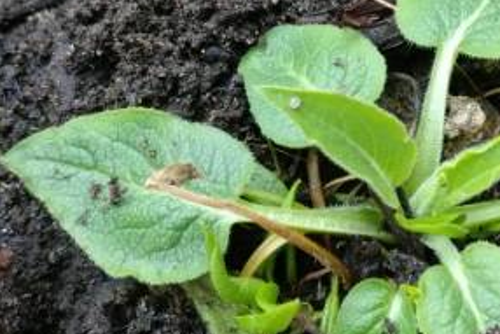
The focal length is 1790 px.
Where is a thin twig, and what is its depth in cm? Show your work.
Position in the image: (252, 219)
Edge pixels: (149, 177), (354, 278)
Span in pixels = √((354 − 149)² + (278 − 177)²) = 229 px
True span ≈ 6.7 cm
Distance = focal length × true span ÷ span in pixels = 1790 × 6.7 ÷ 229 = 52.4 cm
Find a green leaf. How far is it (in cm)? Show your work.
Position in the image: (118, 191)
Edge pixels: (2, 158), (236, 219)
Span in pixels = √((236 − 2)² + (219 − 158)²) = 242 px
True span ≈ 7.2 cm
Distance = focal length × true span ÷ span in pixels = 1790 × 7.2 ÷ 242 = 53.3 cm
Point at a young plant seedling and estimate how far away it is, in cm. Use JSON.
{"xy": [397, 189], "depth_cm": 54.8}
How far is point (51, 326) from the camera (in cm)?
54.2
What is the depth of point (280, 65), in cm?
55.8
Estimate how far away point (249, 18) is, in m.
0.572
